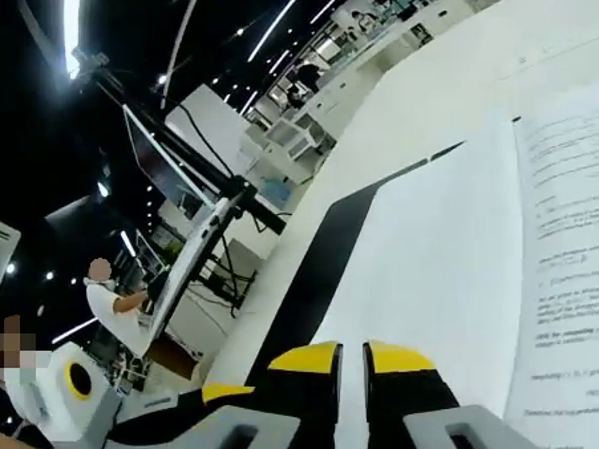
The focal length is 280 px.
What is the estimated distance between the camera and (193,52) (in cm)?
355.2

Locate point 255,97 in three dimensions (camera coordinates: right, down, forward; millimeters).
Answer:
(-952, -2521, 5203)

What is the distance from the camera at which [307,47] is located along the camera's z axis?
4881 mm

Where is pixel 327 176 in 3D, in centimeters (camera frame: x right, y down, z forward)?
(5.6, -10.0, 56.9)

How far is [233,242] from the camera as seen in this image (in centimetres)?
184.8

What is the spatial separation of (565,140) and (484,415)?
18.8cm

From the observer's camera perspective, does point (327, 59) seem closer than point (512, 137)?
No

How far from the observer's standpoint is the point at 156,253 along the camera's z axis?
1.266 metres

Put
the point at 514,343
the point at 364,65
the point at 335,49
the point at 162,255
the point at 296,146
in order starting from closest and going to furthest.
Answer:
1. the point at 514,343
2. the point at 162,255
3. the point at 364,65
4. the point at 296,146
5. the point at 335,49

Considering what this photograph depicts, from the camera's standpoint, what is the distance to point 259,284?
47.8 cm

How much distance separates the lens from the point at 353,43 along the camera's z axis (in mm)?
4791

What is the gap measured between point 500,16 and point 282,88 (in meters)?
5.312

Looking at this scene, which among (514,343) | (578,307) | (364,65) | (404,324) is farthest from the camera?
(364,65)

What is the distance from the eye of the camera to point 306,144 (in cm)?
305.9

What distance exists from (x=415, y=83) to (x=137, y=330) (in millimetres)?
2374

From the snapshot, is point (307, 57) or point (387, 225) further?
point (307, 57)

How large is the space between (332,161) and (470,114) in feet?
1.209

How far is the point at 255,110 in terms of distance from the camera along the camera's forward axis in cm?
525.8

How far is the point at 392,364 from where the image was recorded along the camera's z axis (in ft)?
0.279

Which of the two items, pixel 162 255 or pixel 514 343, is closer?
pixel 514 343

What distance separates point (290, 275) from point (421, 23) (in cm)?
220.4

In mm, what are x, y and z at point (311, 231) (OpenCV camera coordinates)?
(18, 11, 436)

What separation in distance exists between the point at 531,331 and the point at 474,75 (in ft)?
1.281
